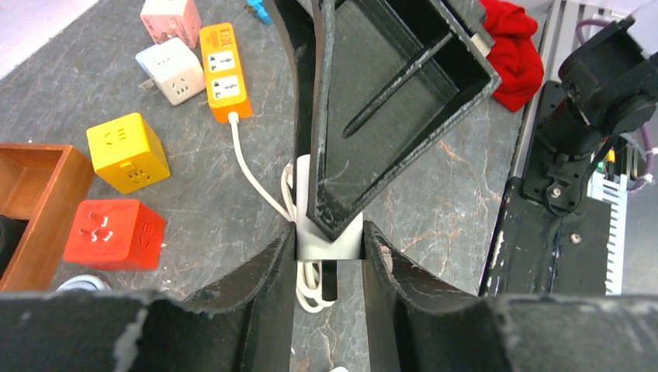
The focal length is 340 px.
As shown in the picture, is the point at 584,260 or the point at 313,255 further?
the point at 584,260

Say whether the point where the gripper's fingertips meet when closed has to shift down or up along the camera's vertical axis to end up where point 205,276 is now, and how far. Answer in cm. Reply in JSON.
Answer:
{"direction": "down", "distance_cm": 7.6}

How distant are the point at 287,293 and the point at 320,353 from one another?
1.8cm

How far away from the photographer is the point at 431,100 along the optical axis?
0.126m

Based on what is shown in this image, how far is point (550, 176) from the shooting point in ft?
1.274

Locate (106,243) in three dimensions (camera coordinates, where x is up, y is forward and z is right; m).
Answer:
(-0.053, 0.309, -0.211)

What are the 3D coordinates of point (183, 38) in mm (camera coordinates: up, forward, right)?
(221, 495, -224)

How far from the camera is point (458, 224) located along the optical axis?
379 millimetres

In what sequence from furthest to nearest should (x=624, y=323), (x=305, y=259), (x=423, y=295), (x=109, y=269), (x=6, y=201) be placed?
(x=6, y=201)
(x=109, y=269)
(x=305, y=259)
(x=423, y=295)
(x=624, y=323)

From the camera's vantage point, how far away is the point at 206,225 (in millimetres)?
380

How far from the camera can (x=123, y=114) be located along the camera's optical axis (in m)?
0.453

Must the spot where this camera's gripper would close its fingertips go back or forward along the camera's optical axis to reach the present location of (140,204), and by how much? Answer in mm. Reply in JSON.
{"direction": "forward", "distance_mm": 177}

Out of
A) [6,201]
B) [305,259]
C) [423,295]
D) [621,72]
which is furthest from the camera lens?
[6,201]

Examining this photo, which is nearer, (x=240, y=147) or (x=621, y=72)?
(x=621, y=72)

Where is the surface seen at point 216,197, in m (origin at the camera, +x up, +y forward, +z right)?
(-0.012, 0.396, -0.139)

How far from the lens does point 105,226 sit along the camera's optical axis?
315mm

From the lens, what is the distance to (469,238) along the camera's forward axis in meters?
0.372

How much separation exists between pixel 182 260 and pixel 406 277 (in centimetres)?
33.4

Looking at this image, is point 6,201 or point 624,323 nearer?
point 624,323

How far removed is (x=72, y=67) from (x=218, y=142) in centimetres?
27.7

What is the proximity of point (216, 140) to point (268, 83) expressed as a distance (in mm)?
115

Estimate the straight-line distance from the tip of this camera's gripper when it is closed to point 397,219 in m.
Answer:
0.245

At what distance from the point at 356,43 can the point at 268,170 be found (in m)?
0.308

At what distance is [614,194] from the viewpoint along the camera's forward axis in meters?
0.395

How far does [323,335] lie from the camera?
0.077 m

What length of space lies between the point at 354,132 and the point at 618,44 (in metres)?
0.330

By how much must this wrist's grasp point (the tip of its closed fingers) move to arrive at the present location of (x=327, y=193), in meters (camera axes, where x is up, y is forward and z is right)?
(0.016, -0.028, -0.001)
